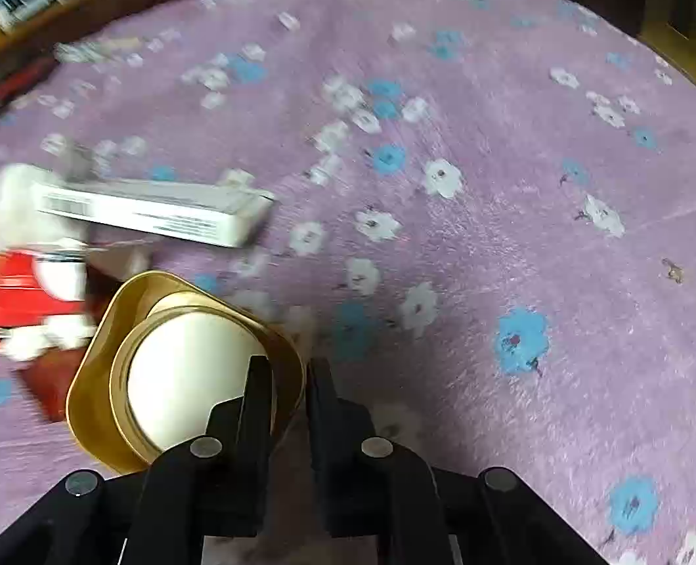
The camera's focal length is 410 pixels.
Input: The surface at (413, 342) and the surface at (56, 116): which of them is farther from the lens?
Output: The surface at (56, 116).
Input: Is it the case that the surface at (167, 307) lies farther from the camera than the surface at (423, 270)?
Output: Nope.
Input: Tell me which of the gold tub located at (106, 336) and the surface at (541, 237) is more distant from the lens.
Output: The surface at (541, 237).
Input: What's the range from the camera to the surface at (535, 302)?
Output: Roughly 6.1 inches.
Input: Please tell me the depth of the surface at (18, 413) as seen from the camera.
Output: Roughly 5.7 inches.
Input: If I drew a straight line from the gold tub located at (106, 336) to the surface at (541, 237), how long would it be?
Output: Roughly 7.1 inches.
